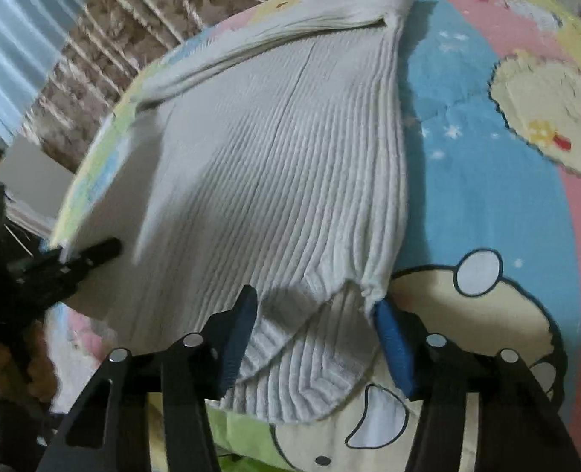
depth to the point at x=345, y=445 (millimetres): 91
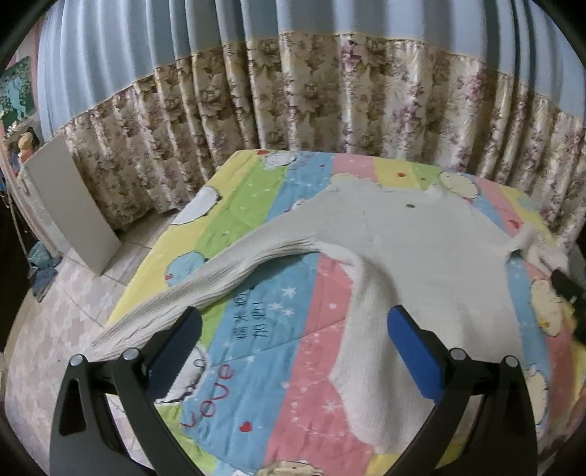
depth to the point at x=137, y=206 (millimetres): 1333
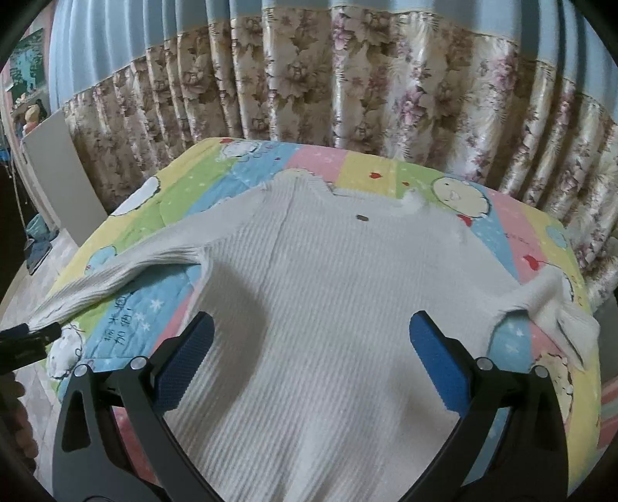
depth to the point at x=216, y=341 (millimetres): 187
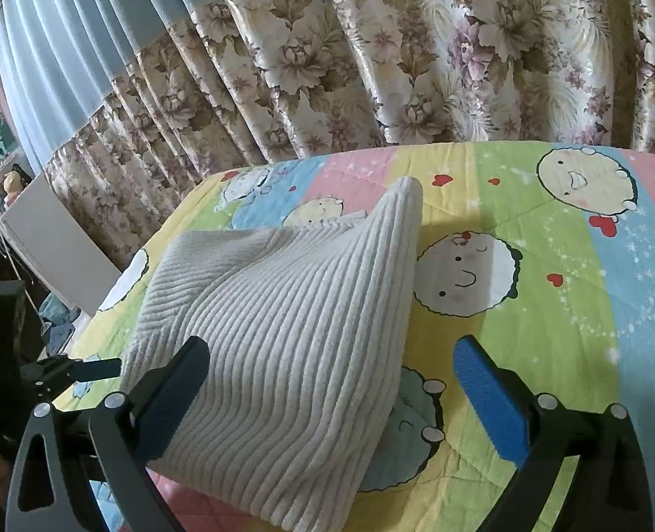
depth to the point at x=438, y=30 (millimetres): 410
